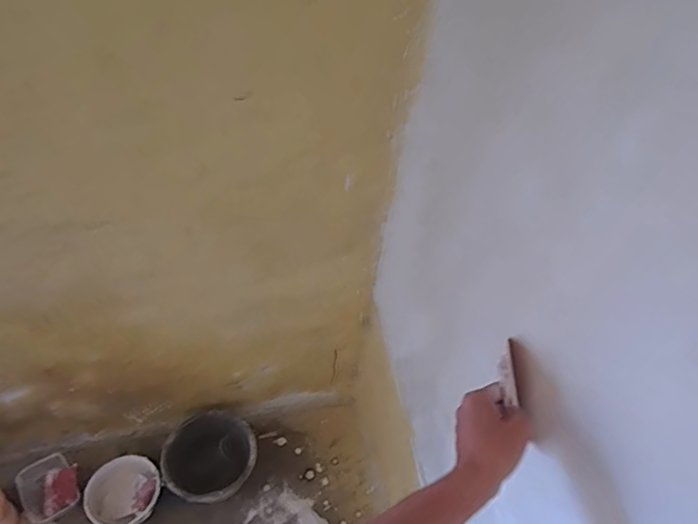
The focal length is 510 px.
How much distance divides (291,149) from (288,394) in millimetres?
873

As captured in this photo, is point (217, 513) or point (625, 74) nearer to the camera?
point (625, 74)

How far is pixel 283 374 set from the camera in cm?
143.1

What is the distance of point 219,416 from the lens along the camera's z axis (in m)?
1.443

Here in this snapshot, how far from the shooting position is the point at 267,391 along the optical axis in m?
1.489

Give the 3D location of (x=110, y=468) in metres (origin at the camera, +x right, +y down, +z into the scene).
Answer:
(-0.657, 0.572, 1.426)

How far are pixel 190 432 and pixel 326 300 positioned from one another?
22.48 inches

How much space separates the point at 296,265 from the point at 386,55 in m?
0.453

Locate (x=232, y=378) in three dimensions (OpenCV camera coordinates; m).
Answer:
(-0.320, 0.322, 1.414)

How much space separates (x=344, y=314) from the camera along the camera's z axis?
128.0cm

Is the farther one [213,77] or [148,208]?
[148,208]

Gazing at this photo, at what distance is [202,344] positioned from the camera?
4.189 feet

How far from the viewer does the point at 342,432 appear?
62.97 inches

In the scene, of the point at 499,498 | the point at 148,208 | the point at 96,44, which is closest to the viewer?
the point at 96,44

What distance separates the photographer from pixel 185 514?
1.398 metres

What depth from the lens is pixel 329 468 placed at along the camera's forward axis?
155.8cm

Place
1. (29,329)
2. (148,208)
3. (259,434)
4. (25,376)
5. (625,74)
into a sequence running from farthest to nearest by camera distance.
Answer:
(259,434), (25,376), (29,329), (148,208), (625,74)

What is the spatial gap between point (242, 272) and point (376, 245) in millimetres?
289

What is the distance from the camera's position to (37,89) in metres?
0.670

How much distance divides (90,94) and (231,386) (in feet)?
3.057

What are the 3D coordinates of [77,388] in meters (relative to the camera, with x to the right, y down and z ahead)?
(-0.672, 0.314, 1.288)

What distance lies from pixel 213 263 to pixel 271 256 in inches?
4.47

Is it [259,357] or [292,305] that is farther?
[259,357]
